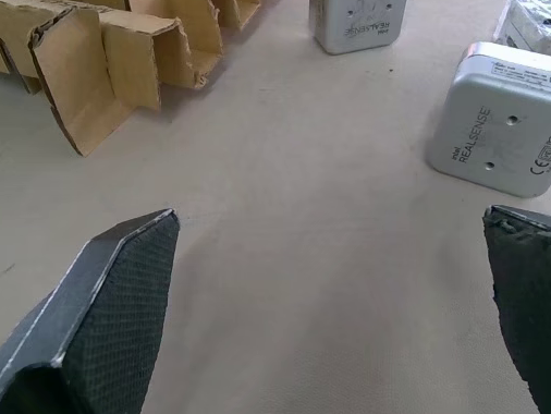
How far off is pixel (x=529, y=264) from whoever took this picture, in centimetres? 7.7
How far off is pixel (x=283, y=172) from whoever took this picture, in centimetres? 15.3
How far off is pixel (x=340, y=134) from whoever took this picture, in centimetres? 16.6
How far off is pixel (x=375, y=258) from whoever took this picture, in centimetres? 13.0
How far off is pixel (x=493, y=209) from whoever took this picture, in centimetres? 9.5
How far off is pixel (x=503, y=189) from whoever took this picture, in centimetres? 14.6
